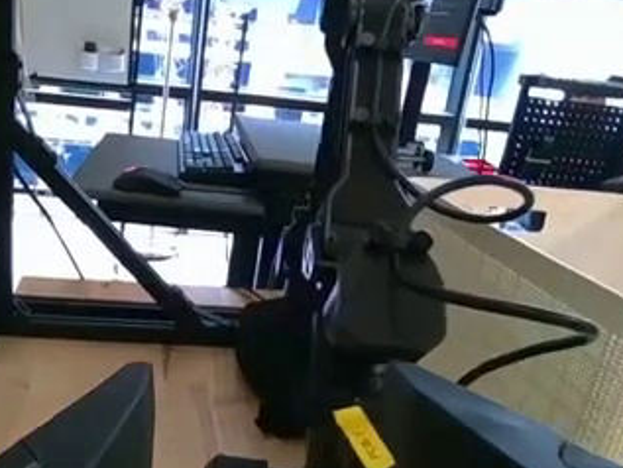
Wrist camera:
[request] is point column 584, row 400 further away than 30 centimeters from cam
Answer in JSON.
[reply] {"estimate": true}
[request] From the camera, how far is point column 99, row 166 in cm? Answer in JSON.
[reply] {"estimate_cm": 127.8}
[request] what depth is point column 6, row 231 at
I need it in cm. Answer in JSON.
[reply] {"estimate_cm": 64.8}
[request] please estimate depth for point column 346, row 288
I need it in cm. Answer in JSON.
[reply] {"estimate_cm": 37.9}
[request] What's the range from the camera to point column 553, row 52 in cm? Answer in JSON.
[reply] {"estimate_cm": 403.6}
[request] Point column 101, row 101 nearer to the lens than point column 297, row 351? Answer in JSON.
[reply] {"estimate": false}
[request] How far is point column 6, row 231 away from point column 101, row 101 in cm? Answer in JSON.
[reply] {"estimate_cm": 297.2}
